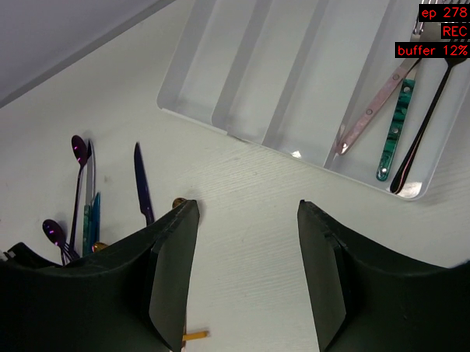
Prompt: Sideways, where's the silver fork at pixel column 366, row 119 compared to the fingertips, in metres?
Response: Right by 0.136 metres

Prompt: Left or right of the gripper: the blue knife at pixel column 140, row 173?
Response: Left

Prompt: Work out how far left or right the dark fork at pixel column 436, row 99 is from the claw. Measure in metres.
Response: Right by 0.201 metres

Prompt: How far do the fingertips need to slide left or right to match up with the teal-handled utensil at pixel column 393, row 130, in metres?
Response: Right by 0.160 metres

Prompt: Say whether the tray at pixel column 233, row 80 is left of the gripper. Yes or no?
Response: Yes

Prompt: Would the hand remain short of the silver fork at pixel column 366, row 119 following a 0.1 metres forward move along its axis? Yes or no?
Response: Yes

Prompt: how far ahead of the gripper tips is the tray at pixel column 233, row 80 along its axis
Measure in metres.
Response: Approximately 0.290 metres

